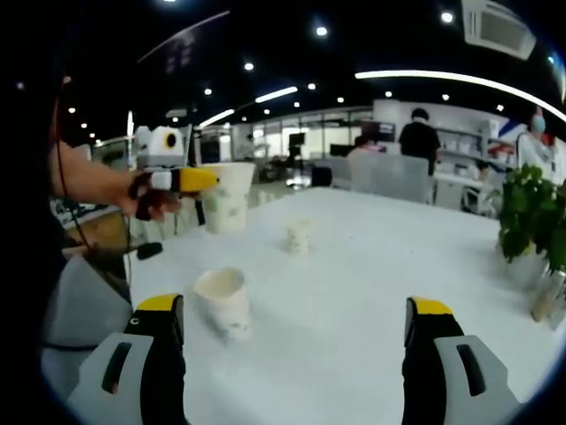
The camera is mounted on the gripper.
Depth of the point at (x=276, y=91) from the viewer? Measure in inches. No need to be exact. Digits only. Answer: 156
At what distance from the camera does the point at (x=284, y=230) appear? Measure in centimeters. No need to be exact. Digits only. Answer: 65
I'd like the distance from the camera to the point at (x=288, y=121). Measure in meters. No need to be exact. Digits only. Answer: 5.35
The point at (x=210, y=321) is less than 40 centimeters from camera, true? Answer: yes
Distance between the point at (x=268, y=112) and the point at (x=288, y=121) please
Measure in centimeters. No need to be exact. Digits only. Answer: 77
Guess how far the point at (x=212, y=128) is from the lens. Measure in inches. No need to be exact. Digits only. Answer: 206
